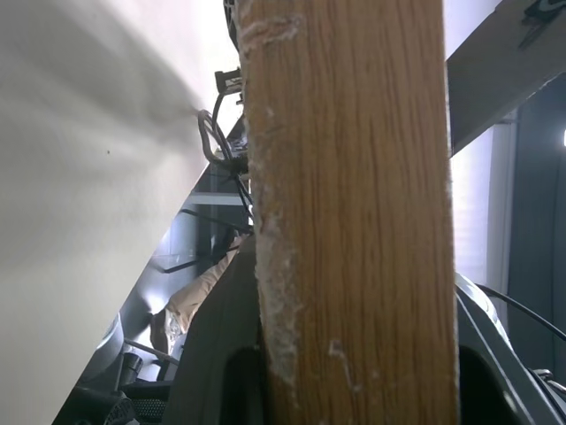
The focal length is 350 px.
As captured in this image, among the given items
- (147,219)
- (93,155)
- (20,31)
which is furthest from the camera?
(147,219)

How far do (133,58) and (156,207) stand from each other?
87 millimetres

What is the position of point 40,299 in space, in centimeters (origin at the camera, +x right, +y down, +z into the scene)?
(-9.2, 3.3, 13.1)

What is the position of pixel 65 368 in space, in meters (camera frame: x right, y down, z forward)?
(-0.093, 0.066, 0.147)

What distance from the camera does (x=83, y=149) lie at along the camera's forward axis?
14.8 cm

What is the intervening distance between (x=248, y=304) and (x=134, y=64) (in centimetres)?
16.3

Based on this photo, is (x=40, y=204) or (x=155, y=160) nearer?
(x=40, y=204)

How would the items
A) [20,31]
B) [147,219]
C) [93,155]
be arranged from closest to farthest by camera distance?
[20,31] < [93,155] < [147,219]

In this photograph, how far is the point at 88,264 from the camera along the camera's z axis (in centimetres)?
15.8

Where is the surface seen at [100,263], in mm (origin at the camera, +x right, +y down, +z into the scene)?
(-87, 24, 166)

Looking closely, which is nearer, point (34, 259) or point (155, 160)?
point (34, 259)

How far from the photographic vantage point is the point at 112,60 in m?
0.16

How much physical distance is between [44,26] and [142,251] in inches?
4.82

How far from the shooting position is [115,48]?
16.3 cm

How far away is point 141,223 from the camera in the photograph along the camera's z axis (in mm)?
203

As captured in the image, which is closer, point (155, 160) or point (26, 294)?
point (26, 294)

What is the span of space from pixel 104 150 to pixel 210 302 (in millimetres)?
124

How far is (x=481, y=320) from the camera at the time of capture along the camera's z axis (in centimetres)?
7.2

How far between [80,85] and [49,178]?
42mm

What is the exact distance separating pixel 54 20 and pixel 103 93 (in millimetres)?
34

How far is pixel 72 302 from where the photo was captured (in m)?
0.15

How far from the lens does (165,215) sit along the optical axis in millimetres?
235

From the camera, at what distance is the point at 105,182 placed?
165 millimetres
